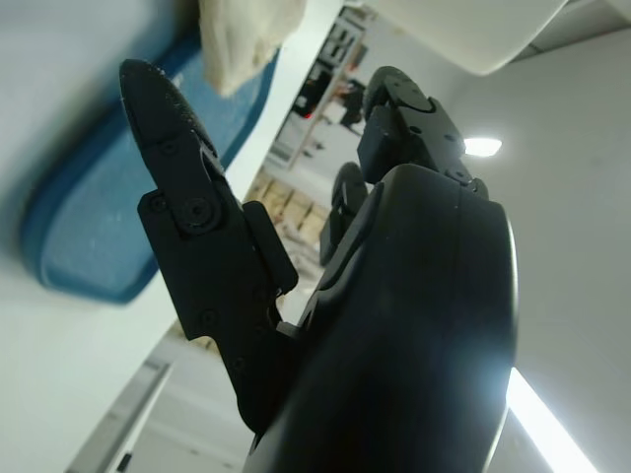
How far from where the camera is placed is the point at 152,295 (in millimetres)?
349

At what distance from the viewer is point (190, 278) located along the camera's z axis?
73 millimetres

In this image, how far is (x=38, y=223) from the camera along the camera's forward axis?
0.102m

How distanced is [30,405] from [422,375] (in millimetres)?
254

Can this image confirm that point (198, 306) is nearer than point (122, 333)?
Yes

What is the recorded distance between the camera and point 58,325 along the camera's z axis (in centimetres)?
17.4

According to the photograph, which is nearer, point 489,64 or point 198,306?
point 198,306

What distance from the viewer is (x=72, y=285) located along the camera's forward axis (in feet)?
0.487

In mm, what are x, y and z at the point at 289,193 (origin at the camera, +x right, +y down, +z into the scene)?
(-203, -498, 3907)

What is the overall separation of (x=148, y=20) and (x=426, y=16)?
162mm

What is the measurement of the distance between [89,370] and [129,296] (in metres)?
0.100

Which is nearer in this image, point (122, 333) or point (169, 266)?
point (169, 266)

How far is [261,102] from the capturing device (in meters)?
0.304

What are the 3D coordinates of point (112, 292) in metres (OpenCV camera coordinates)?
(-0.140, 0.044, 0.216)

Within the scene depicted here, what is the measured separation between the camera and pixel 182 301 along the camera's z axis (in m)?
0.072

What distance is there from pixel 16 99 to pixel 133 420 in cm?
148.5

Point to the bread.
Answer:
[242, 30]

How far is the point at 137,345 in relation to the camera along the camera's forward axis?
0.415 m
